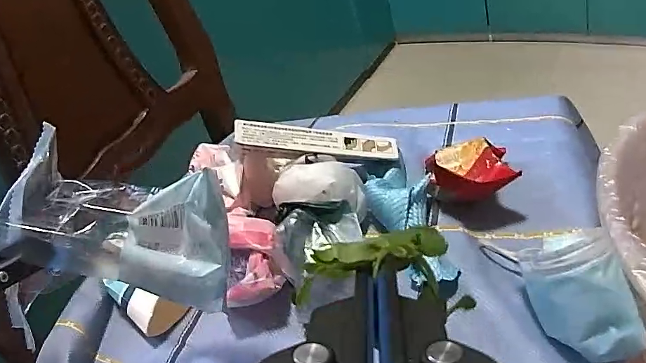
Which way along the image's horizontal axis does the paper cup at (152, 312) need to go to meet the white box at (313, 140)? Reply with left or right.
right
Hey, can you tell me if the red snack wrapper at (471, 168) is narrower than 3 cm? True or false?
false
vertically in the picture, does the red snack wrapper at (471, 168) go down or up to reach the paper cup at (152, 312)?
down
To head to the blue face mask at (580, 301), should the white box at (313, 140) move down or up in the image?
down
